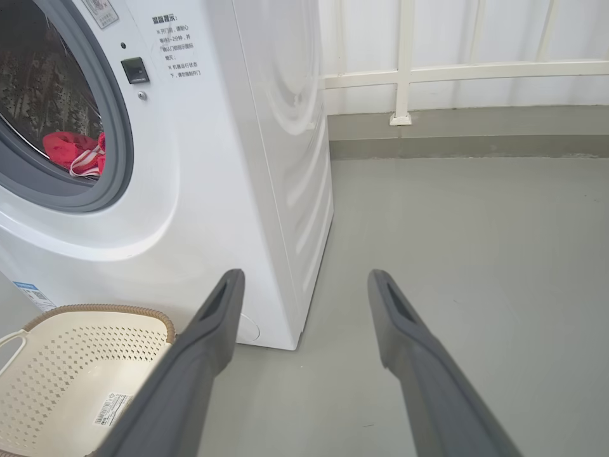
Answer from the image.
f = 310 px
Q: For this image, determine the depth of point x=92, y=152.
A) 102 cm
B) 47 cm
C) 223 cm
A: B) 47 cm
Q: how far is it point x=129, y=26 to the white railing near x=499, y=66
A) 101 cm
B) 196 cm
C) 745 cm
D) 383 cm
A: A) 101 cm
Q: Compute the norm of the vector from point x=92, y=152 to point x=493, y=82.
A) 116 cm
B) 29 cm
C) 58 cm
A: A) 116 cm
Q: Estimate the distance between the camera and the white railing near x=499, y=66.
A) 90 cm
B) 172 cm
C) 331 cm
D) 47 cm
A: A) 90 cm
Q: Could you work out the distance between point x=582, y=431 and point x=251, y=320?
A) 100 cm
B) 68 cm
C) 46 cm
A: C) 46 cm
